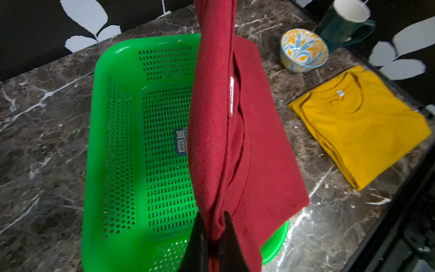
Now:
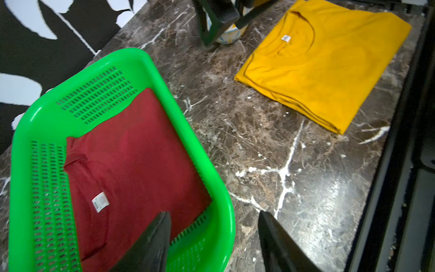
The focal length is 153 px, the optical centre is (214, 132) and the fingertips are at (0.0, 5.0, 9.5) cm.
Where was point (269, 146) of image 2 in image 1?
[300, 174]
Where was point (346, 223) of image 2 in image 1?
[339, 255]
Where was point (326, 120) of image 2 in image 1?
[351, 175]
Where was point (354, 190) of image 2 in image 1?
[353, 235]
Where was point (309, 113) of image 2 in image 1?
[339, 163]
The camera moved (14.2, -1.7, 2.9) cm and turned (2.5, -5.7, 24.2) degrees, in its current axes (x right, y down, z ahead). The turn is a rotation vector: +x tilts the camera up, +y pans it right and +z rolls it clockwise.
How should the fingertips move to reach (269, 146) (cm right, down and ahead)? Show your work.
Same point in image 1: (300, 174)
Lens distortion: small
Without the rotation = (300, 174) rotated by (-2.5, 5.7, -24.2) degrees = (334, 139)
Disparity in x = 334 - 269 = 65 px
Pixels from centre = 334 - 214 = 120 px
Depth = (focal length * move right - pixels from centre * move ahead) / disparity = (153 * 14.2 - 120 * 2.9) / 65 = (2172.6 - 348) / 65 = 1824.6 / 65 = 28.1 cm
Right of the camera ~ 10.0 cm
Down from the camera ~ 2.4 cm
Offset = (right, down, depth) - fingertips = (10.0, 2.4, 28.1) - (0.0, 5.0, 9.5) = (10.0, -2.6, 18.6) cm
Between the fingers? no
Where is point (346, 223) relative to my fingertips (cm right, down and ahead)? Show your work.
Same point in image 1: (339, 255)
Lens distortion: small
Without the rotation = (339, 255) rotated by (-2.5, 5.7, -24.2) degrees = (420, 205)
Disparity in x = 420 - 346 = 74 px
Pixels from centre = 420 - 214 = 206 px
Depth = (focal length * move right - pixels from centre * move ahead) / disparity = (153 * 14.2 - 206 * 2.9) / 74 = (2172.6 - 597.4) / 74 = 1575.2 / 74 = 21.3 cm
Right of the camera ~ 18.5 cm
Down from the camera ~ 12.0 cm
Offset = (right, down, depth) - fingertips = (18.5, 12.0, 21.3) - (0.0, 5.0, 9.5) = (18.5, 7.0, 11.8) cm
Between the fingers? no
